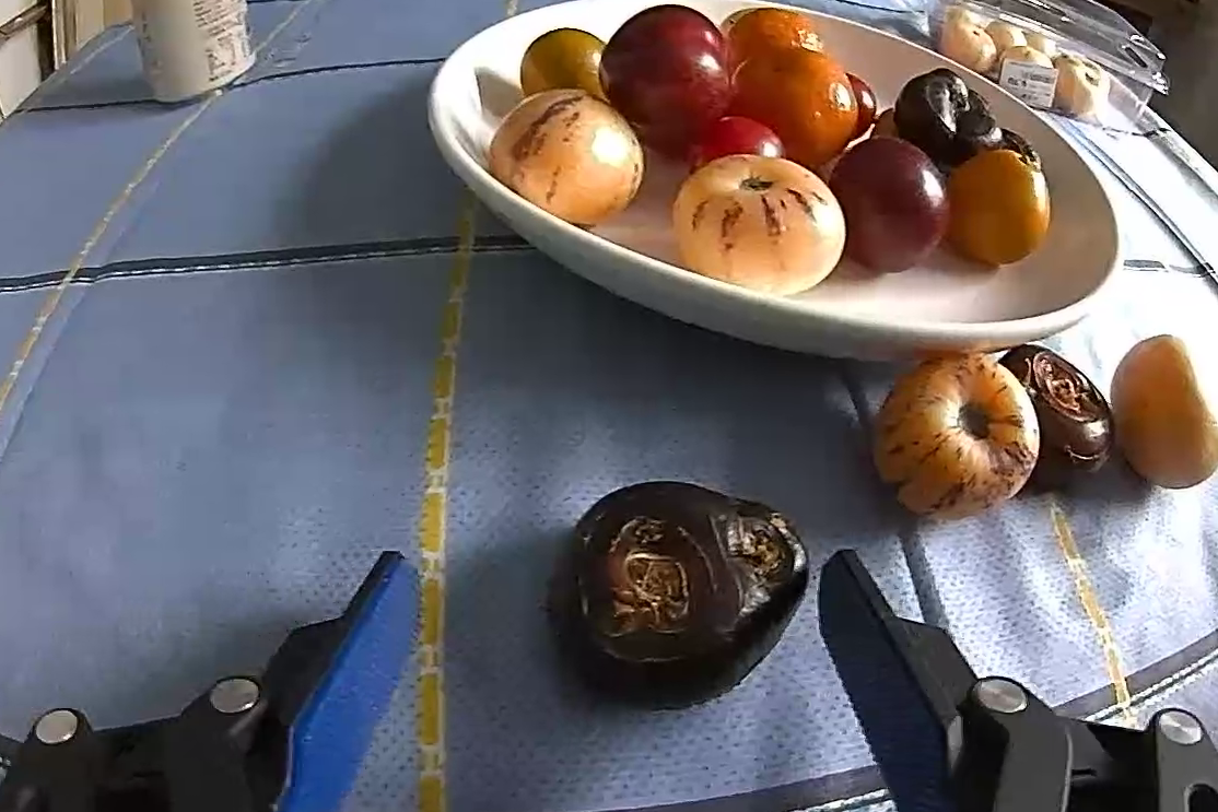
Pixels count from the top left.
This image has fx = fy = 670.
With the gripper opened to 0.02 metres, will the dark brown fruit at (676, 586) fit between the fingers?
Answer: no
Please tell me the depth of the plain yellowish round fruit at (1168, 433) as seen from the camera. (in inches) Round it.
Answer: I'd estimate 6 inches.
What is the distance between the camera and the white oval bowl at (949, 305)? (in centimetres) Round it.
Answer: That's 19 centimetres.
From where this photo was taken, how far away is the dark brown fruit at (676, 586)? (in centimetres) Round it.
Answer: That's 11 centimetres.
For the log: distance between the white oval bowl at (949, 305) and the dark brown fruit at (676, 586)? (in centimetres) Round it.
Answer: Roughly 14 centimetres.
